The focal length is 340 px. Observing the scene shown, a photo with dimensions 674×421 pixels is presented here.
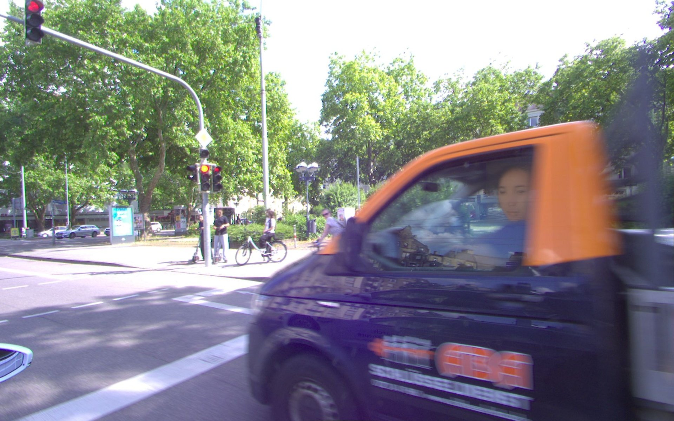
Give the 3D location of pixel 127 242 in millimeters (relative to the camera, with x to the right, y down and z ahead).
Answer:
(-13500, 1601, 22156)

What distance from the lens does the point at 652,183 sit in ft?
4.13

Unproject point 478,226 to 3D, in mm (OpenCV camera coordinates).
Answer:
(724, 47, 1766)

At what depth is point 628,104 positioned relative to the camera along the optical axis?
1.52m

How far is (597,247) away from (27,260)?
2176 cm

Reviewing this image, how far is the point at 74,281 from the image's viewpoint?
926 cm

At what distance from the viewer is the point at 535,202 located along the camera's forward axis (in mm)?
1631

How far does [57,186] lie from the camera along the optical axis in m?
54.9

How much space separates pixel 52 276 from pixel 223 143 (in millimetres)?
20641

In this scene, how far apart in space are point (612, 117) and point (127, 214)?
83.8 feet

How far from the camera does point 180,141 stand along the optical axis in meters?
22.0

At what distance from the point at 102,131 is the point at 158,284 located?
14928 mm

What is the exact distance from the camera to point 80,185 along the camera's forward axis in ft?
161

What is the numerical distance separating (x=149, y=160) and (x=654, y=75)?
4369 centimetres

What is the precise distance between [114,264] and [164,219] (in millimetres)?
74207

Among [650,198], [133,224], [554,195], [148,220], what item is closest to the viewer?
[650,198]

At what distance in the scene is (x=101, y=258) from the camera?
14.2 m

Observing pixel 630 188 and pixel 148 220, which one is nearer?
pixel 630 188

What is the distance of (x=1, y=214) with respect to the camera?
58.3 metres

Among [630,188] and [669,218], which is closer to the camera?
[669,218]

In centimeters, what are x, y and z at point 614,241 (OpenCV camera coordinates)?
(110, 9, 137)

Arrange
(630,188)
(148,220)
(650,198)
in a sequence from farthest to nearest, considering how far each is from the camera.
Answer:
(148,220) > (630,188) > (650,198)

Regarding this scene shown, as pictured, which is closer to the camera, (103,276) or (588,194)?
(588,194)
